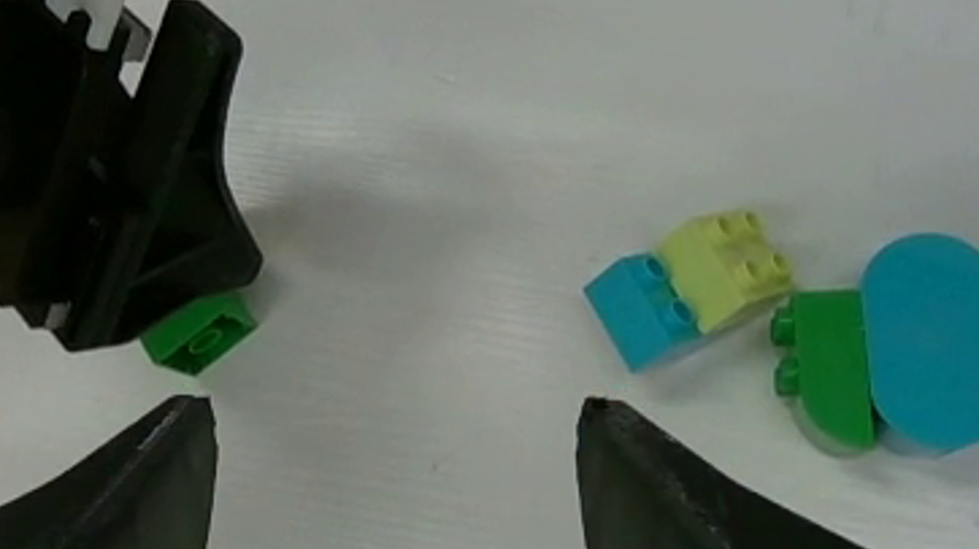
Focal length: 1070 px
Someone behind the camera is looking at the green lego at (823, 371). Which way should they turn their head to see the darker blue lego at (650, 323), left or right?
Left
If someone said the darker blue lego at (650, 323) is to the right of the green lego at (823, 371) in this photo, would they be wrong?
Yes
